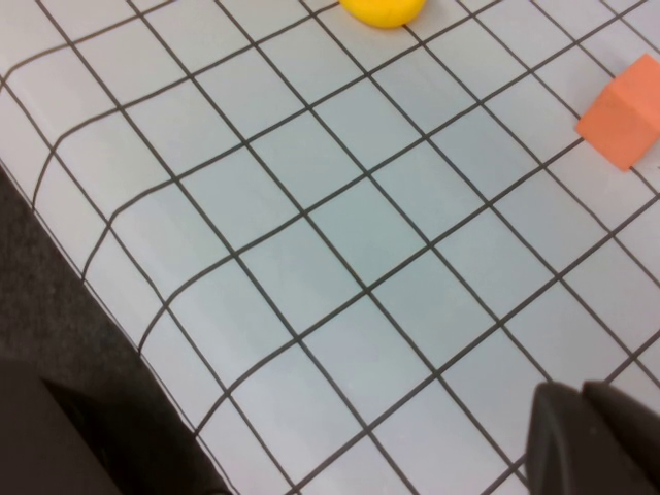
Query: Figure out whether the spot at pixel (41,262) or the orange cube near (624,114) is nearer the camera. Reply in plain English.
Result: The orange cube near (624,114) and the spot at pixel (41,262) differ in depth, and the closer of them is the orange cube near (624,114).
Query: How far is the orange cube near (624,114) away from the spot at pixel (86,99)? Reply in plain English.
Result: A straight line from the orange cube near (624,114) to the spot at pixel (86,99) would be 27.0 centimeters long.
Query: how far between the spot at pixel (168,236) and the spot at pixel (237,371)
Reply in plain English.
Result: Between the spot at pixel (168,236) and the spot at pixel (237,371), the distance is 7.1 centimeters.
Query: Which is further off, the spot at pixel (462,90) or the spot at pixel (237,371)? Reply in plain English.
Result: Of the spot at pixel (462,90) and the spot at pixel (237,371), the more distant from the viewpoint is the spot at pixel (462,90).
